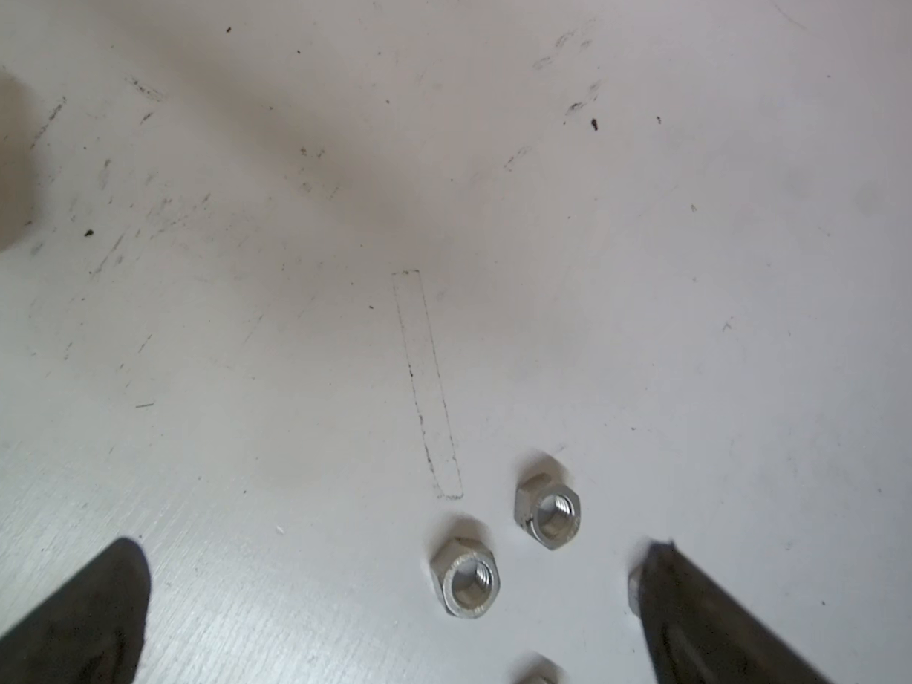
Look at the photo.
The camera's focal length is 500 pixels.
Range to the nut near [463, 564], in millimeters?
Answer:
197 mm
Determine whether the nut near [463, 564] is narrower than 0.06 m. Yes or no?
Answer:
Yes
